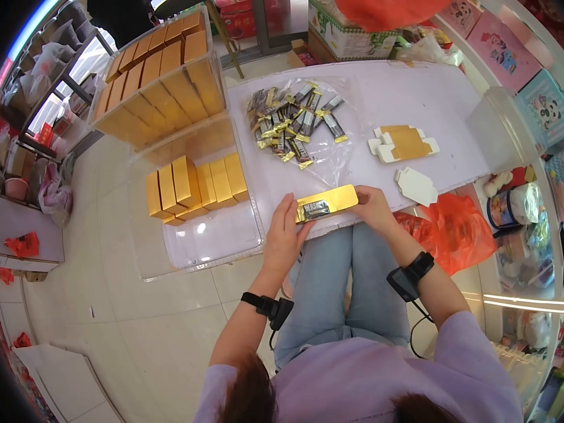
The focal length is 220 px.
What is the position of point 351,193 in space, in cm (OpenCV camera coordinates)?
(13.7, -3.5, 41.3)

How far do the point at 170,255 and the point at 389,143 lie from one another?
0.599 m

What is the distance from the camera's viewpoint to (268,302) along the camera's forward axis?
1.244 ft

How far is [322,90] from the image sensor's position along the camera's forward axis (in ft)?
1.701

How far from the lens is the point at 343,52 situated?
2.512 ft

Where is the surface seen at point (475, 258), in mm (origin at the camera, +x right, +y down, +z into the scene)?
(909, 224, 697)

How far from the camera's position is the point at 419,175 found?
0.457 metres

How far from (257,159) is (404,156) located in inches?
14.08

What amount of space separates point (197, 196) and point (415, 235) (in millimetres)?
816

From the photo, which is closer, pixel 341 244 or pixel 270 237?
pixel 270 237

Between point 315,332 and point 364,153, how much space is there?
17.77 inches

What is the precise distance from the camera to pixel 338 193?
16.39 inches

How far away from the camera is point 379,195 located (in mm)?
395

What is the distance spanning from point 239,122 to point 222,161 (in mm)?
135

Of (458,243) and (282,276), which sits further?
(458,243)

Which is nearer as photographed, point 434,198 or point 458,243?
point 434,198

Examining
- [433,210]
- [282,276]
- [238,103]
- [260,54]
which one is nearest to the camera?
[282,276]

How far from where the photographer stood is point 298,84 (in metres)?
0.517

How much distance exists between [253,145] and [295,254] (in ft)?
0.892

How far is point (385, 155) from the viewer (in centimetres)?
45.4

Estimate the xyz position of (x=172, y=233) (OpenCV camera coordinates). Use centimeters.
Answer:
(-26.7, 5.2, 47.6)

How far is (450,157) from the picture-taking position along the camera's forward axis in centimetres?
47.0

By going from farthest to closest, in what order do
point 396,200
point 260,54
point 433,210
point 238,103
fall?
1. point 260,54
2. point 433,210
3. point 238,103
4. point 396,200
